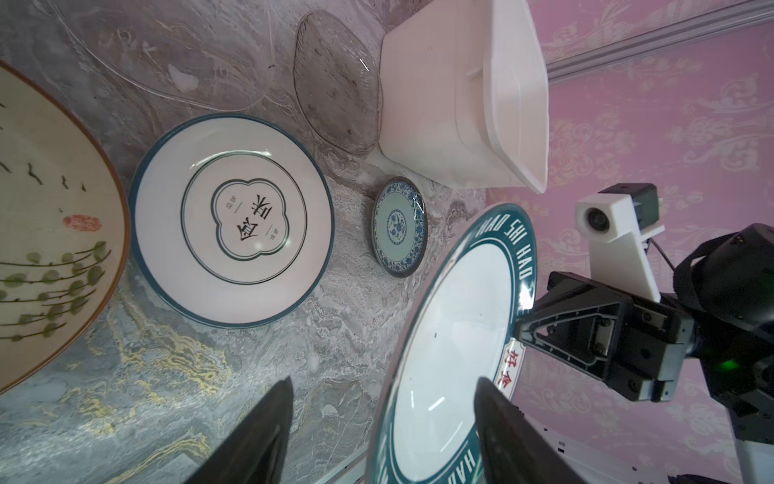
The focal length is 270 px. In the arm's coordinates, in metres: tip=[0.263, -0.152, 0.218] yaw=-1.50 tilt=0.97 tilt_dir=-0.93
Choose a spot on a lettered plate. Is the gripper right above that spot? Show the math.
Lettered plate: at (229, 197)
Spot straight below the gripper: (381, 394)
Error right in the picture ≈ 0.033 m (measured parallel to the ground, though from here the point appears left of the landing spot)
Error up in the picture ≈ 0.086 m
Picture right, in the arm's axes = (cos(yaw), sin(yaw)) = (cos(-1.50), sin(-1.50)) = (0.071, -0.997)
Picture up, in the arm's axes = (-sin(yaw), cos(yaw)) = (0.997, 0.071)
Move = error right × picture right + error up × picture up = 0.033 × (0.071, -0.997) + 0.086 × (0.997, 0.071) = (0.088, -0.027) m
New position = tip + move = (0.263, -0.152) + (0.088, -0.027) = (0.351, -0.179) m
Length of the move = √(0.088² + (-0.027)²) = 0.092 m
Lined up (within 0.02 m)? 0.092 ≥ 0.02, so no
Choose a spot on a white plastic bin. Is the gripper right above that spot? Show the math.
White plastic bin: at (463, 66)
Spot straight below the gripper: (381, 394)
Error right in the picture ≈ 0.228 m
Error up in the picture ≈ 0.233 m
Picture right, in the arm's axes = (cos(yaw), sin(yaw)) = (cos(-1.50), sin(-1.50)) = (0.071, -0.997)
Picture up, in the arm's axes = (-sin(yaw), cos(yaw)) = (0.997, 0.071)
Move = error right × picture right + error up × picture up = 0.228 × (0.071, -0.997) + 0.233 × (0.997, 0.071) = (0.248, -0.211) m
New position = tip + move = (0.263, -0.152) + (0.248, -0.211) = (0.511, -0.363) m
Length of the move = √(0.248² + (-0.211)²) = 0.326 m
Lined up (within 0.02 m)? 0.326 ≥ 0.02, so no
